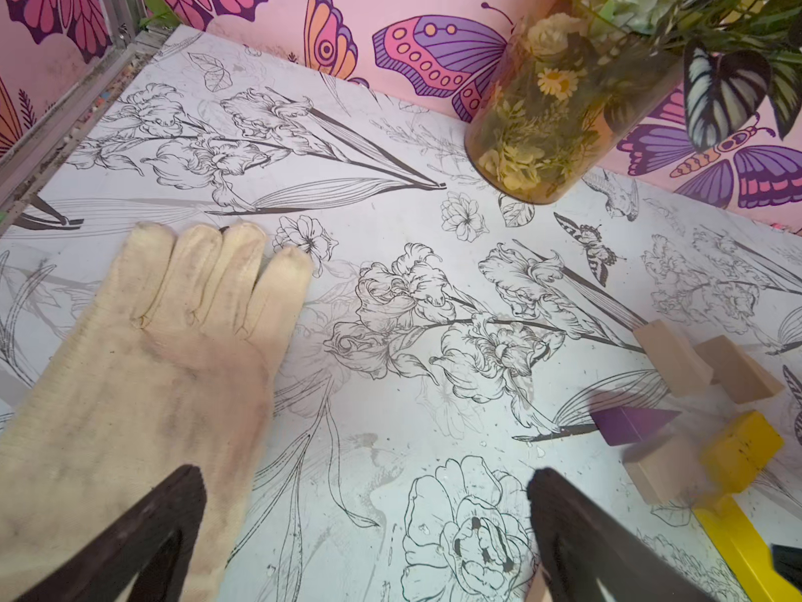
<question>The beige glove at (x=138, y=365) on the left side of the tool? True or false?</question>
<answer>true</answer>
<question>Report the distance the beige glove at (x=138, y=365) lies ahead of the fingertips along the gripper's heading. [centimeters]</question>
<answer>about 11 cm</answer>
